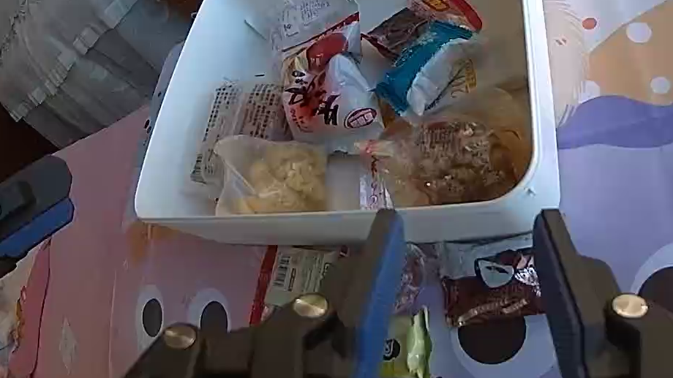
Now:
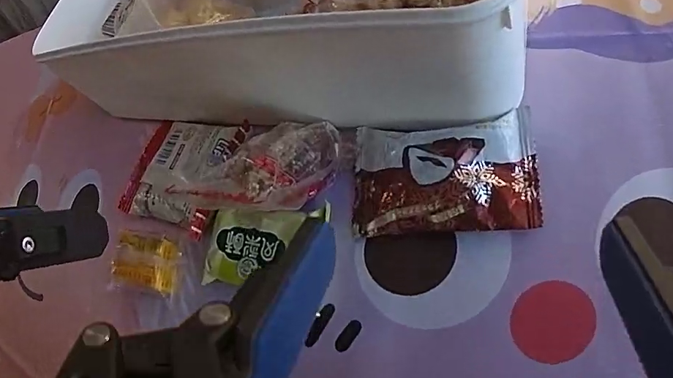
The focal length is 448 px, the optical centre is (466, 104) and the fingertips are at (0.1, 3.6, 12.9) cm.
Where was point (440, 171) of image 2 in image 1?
[504, 276]
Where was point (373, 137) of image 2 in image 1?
[449, 250]
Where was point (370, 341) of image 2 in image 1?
out of view
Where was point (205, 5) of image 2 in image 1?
[281, 155]
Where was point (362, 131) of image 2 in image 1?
[439, 245]
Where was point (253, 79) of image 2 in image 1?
[346, 232]
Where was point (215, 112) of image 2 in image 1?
[315, 242]
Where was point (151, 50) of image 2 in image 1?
[254, 224]
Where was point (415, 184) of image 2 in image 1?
[487, 288]
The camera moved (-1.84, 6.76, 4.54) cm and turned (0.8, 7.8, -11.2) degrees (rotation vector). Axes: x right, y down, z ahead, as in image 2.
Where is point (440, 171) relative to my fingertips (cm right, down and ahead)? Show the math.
In image 1: (504, 276)
Lens distortion: too large to triangulate
Estimated depth ≈ 18.1 cm
Right of the camera = (x - centre x) * depth / focal length = (440 - 466) * 18.1 / 448 = -1.1 cm
Down from the camera = (y - centre y) * depth / focal length = (171 - 104) * 18.1 / 448 = 2.7 cm
From the fingertips = (right, down, depth) - fingertips = (-1.1, 2.7, 18.1) - (0.1, 3.6, 12.9) = (-1.2, -0.9, 5.2) cm
Between the fingers? no
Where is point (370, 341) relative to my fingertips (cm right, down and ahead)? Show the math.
In image 1: out of view, so can't triangulate
Estimated depth ≈ 16.2 cm
Right of the camera ≈ -3.9 cm
Down from the camera ≈ 9.7 cm
From the fingertips = (right, down, depth) - fingertips = (-3.9, 9.7, 16.2) - (0.1, 3.6, 12.9) = (-4.0, 6.1, 3.3) cm
Between the fingers? no
